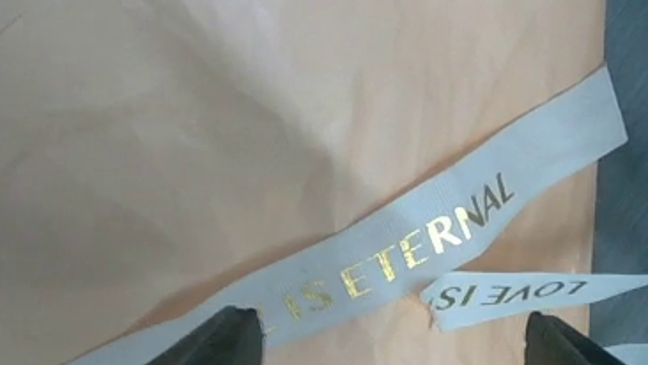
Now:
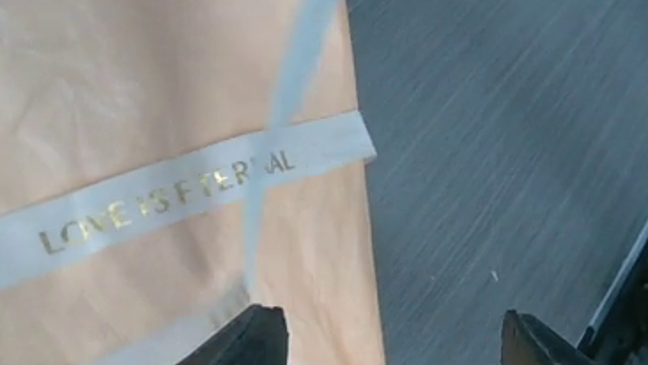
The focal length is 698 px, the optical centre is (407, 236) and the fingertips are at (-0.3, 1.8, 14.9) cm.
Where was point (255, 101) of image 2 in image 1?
[463, 102]
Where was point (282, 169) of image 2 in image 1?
[498, 205]
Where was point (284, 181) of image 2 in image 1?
[499, 225]
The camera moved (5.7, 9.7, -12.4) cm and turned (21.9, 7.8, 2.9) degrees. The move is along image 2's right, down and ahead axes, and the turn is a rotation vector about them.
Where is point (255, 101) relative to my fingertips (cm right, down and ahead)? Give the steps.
In image 1: (463, 102)
Lens distortion: small
Without the rotation = (463, 102) rotated by (-21.9, -7.8, -2.9) degrees = (367, 372)
Parallax in y = 372 - 101 = 271 px
Pixels from centre = 372 - 236 = 136 px
Depth = (focal length · move down - pixels from centre · move ahead) / parallax = (698 · 9.7 - 136 · (-12.4)) / 271 = (6770.6 - (-1686.4)) / 271 = 8457 / 271 = 31.2 cm
Right of the camera = (x - centre x) · depth / focal length = (255 - 407) · 31.2 / 698 = -6.8 cm
Down from the camera = (y - centre y) · depth / focal length = (101 - 236) · 31.2 / 698 = -6.0 cm
From the fingertips = (right, down, depth) - fingertips = (-6.8, -6.0, 31.2) - (-0.3, 1.8, 14.9) = (-6.5, -7.8, 16.3) cm
Would closing now pinch that exact spot? no
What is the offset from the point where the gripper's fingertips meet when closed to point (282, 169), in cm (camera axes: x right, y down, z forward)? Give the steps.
In image 1: (498, 205)
Lens distortion: small
Without the rotation = (498, 205) rotated by (-21.9, -7.8, -2.9) degrees = (409, 478)
Parallax in y = 478 - 169 = 309 px
Pixels from centre = 478 - 236 = 242 px
Depth = (focal length · move down - pixels from centre · move ahead) / parallax = (698 · 9.7 - 242 · (-12.4)) / 309 = (6770.6 - (-3000.8)) / 309 = 9771.4 / 309 = 31.6 cm
Right of the camera = (x - centre x) · depth / focal length = (282 - 407) · 31.6 / 698 = -5.7 cm
Down from the camera = (y - centre y) · depth / focal length = (169 - 236) · 31.6 / 698 = -3.0 cm
From the fingertips = (right, down, depth) - fingertips = (-5.7, -3.0, 31.6) - (-0.3, 1.8, 14.9) = (-5.4, -4.8, 16.7) cm
Would closing now pinch that exact spot? no
